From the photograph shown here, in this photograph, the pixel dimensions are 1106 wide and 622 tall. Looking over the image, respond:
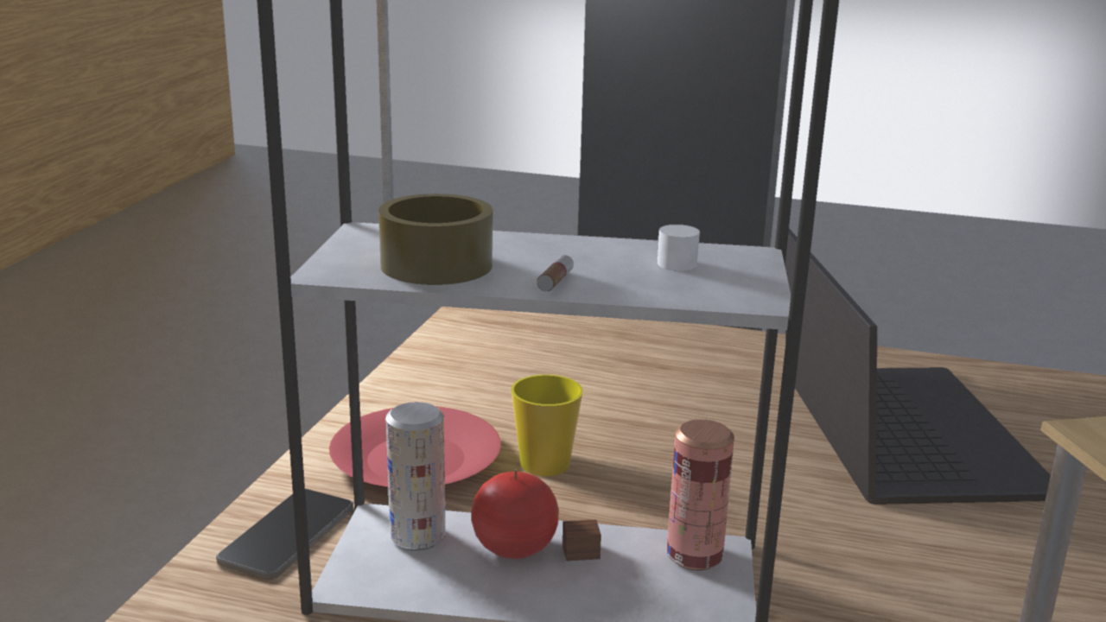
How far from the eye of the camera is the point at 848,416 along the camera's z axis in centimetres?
119.6

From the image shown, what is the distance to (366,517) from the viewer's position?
43.38 inches

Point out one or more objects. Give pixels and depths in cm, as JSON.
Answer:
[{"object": "battery", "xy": [555, 273], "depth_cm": 86.4}, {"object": "cup", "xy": [546, 422], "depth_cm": 117.1}]

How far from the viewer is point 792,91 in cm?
92.2

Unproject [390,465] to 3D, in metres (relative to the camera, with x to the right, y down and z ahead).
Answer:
(-0.150, 0.142, 1.026)

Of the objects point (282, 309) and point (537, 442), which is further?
point (537, 442)

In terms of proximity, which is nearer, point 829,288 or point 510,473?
point 510,473

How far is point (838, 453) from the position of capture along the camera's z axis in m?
1.257

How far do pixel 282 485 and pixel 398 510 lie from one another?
199mm

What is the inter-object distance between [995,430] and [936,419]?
0.067 meters

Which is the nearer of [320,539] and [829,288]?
[320,539]

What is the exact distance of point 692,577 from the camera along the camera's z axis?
3.352 feet

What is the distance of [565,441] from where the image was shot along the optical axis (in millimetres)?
1193

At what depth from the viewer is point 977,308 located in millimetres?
4005

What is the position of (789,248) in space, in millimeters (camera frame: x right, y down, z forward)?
(290, -77, 1364)

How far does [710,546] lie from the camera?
102.0 centimetres

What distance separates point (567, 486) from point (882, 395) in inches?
17.68

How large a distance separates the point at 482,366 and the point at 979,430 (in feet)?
2.027
